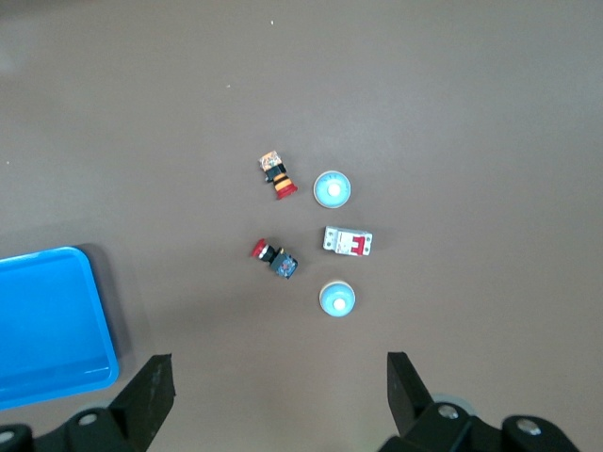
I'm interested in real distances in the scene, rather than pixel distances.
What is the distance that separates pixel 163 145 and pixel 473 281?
1.984 feet

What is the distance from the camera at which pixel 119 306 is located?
0.660m

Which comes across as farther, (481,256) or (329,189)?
(481,256)

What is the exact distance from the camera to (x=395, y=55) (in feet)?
2.019

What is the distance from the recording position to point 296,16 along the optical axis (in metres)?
0.606

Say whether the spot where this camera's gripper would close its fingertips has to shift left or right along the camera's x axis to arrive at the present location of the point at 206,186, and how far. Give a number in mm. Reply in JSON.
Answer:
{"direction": "left", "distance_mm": 159}

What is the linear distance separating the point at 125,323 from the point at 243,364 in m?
0.229

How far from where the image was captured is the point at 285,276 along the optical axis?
0.633 meters

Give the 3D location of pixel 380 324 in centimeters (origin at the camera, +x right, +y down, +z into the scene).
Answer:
(14.1, 17.9, 67.4)

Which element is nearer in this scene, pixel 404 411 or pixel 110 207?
pixel 404 411

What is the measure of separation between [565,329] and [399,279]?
335 millimetres

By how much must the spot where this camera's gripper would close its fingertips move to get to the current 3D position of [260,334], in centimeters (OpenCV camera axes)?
(-6.9, 13.8, 50.9)

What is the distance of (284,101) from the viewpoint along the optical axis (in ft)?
2.044

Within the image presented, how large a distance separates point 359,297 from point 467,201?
25.9 centimetres

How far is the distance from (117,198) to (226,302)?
10.52 inches

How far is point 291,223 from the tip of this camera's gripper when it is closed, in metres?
0.490

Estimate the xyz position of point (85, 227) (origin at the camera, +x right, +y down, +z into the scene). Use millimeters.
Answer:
(-387, 0, 642)

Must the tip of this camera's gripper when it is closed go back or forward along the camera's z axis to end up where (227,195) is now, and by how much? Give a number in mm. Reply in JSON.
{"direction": "forward", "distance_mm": 477}

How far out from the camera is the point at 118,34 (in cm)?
60.5

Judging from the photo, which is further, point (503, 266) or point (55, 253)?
point (503, 266)

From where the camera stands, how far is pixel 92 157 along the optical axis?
62.9 cm

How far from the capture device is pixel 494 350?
2.239 feet

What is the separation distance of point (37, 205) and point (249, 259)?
38.4 cm

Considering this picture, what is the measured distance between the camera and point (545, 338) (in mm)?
681

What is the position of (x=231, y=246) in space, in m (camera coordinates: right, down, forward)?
(-0.129, 0.033, 0.652)
